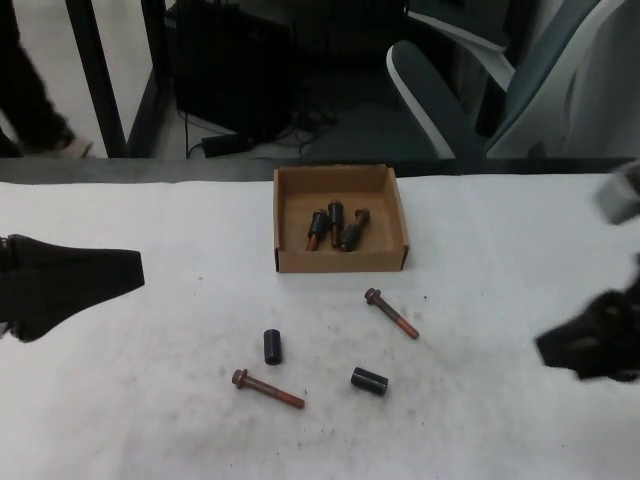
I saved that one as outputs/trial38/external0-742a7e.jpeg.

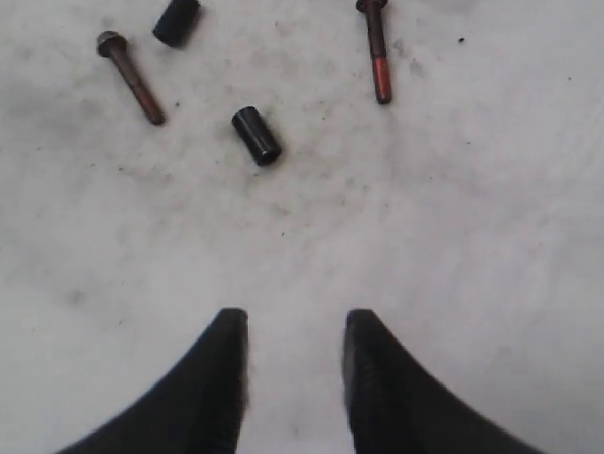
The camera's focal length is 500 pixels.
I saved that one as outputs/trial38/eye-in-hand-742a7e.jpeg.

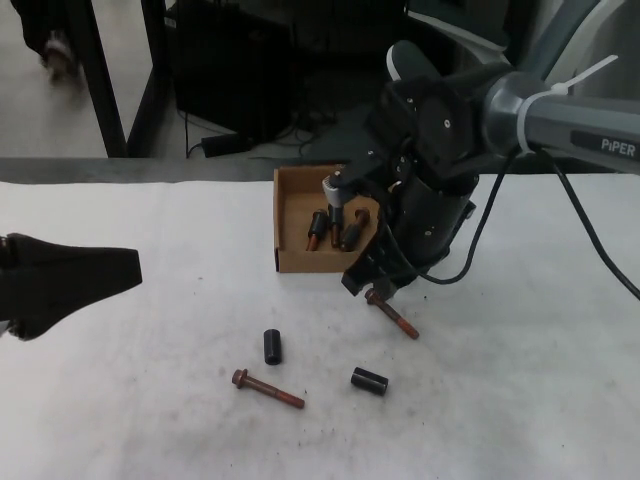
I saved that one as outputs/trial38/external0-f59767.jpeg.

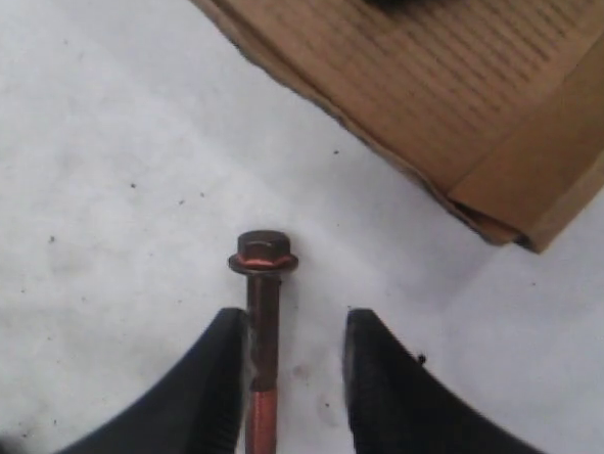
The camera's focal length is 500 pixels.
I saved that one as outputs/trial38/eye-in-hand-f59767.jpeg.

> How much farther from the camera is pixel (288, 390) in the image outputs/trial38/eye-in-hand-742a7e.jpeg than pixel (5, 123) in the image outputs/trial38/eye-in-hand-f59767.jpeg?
13.4 centimeters
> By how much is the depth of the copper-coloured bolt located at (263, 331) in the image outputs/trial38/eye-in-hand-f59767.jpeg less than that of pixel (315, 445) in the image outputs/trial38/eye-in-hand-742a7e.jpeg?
12.1 centimeters
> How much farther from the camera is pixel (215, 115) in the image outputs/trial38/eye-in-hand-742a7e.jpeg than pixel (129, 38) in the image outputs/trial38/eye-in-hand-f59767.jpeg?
17.9 centimeters
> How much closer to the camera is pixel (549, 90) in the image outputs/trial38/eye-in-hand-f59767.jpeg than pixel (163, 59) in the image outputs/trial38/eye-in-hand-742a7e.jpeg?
19.0 centimeters
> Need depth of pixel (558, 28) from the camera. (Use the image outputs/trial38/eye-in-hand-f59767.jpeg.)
about 15.0 centimeters
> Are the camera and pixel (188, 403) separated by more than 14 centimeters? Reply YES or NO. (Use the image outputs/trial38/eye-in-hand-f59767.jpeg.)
NO
